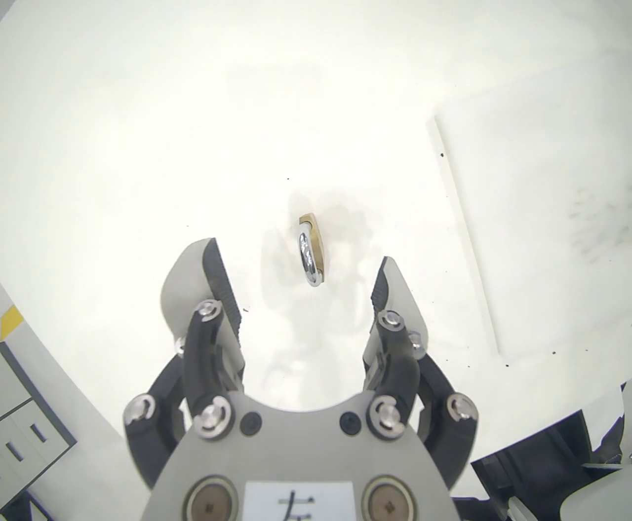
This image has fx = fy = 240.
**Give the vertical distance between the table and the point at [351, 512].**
15.1 cm.

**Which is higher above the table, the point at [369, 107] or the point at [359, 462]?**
The point at [359, 462].

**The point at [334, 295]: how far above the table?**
0.0 cm.

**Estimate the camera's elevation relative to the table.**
18.2 cm.

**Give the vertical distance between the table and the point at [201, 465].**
14.6 cm.

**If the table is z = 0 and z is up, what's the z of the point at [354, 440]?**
13.7 cm.

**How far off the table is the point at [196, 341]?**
11.8 cm.

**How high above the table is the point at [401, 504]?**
14.8 cm.

